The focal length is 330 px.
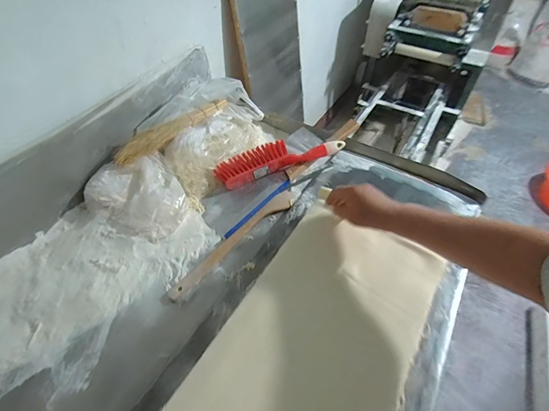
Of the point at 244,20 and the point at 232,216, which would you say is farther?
the point at 244,20

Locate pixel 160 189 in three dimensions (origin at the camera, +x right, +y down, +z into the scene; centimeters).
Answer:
(-23.7, -3.4, 68.9)

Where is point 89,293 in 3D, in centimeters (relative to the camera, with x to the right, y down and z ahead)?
(-33.4, 15.9, 59.7)

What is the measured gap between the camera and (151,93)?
80.7 centimetres

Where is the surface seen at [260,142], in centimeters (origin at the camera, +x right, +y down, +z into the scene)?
(-3.8, -17.1, 89.5)

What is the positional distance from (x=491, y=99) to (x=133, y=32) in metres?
2.40

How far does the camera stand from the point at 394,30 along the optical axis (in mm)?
1467

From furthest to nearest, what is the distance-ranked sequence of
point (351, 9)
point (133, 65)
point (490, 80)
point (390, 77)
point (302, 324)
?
point (490, 80) > point (390, 77) > point (351, 9) > point (133, 65) > point (302, 324)

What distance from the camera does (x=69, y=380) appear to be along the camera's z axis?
20.58 inches

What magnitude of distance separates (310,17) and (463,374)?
5.568 ft

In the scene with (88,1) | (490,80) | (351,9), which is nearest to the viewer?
(88,1)

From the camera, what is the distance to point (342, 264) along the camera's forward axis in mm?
544

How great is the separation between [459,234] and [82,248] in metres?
0.66

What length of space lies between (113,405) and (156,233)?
0.31 meters

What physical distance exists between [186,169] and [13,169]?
31.8 centimetres

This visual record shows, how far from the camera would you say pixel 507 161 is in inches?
74.30

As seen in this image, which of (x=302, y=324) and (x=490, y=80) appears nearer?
(x=302, y=324)

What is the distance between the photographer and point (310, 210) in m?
0.63

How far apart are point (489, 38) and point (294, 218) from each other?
1535 millimetres

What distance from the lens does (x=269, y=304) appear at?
1.648ft

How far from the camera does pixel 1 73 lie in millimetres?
535

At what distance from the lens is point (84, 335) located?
569mm
